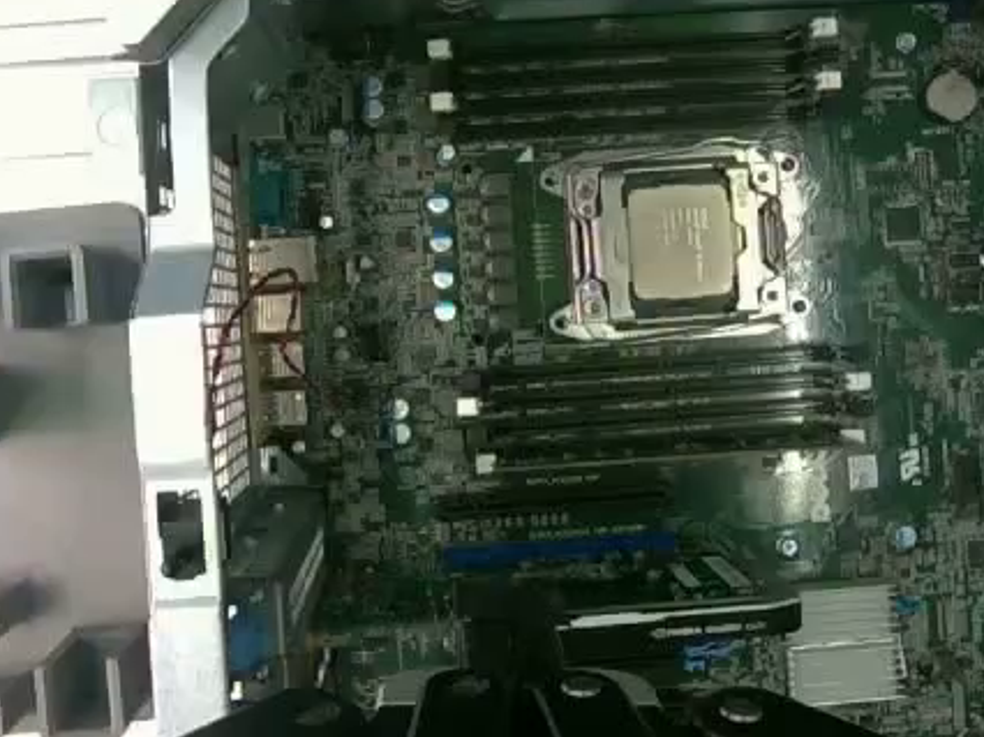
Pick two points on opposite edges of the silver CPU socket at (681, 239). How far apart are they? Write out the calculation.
Real size ~ 8.5 cm
Opposite edges: (572, 246), (789, 234)
Size in pixels = sqrt((789 - 572)**2 + (246 - 234)**2) = 217 px
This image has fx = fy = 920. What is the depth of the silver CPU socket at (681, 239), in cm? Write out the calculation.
Depth = focal length * real size / size in pixels = 920 * 8.5 / 217 = 36.0 cm
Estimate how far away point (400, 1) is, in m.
0.332
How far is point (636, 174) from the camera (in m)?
0.355
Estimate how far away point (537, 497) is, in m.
0.354
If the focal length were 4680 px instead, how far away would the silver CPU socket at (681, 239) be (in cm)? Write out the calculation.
Depth = focal length * real size / size in pixels = 4680 * 8.5 / 217 = 183.3 cm
